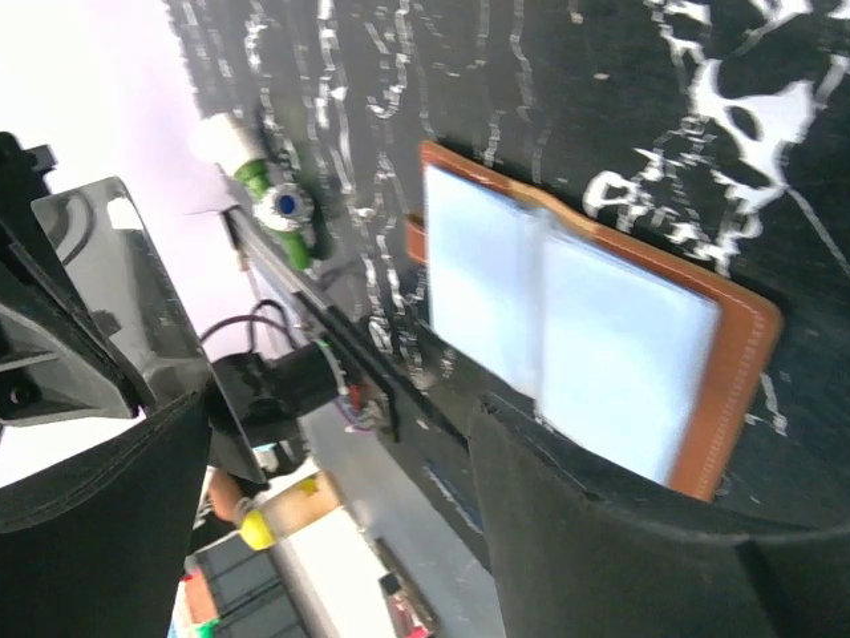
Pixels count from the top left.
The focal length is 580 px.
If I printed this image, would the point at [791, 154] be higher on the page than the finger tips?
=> yes
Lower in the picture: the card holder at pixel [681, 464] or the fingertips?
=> the card holder at pixel [681, 464]
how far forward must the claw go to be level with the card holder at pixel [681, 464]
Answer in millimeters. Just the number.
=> 6
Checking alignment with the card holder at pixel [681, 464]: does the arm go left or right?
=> right
